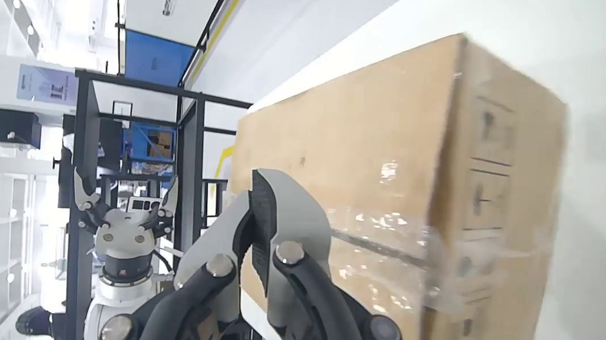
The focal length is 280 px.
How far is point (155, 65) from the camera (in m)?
3.01
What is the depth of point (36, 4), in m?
4.07
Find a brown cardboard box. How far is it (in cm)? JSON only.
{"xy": [458, 141], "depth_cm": 14.6}
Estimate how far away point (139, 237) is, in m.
0.36
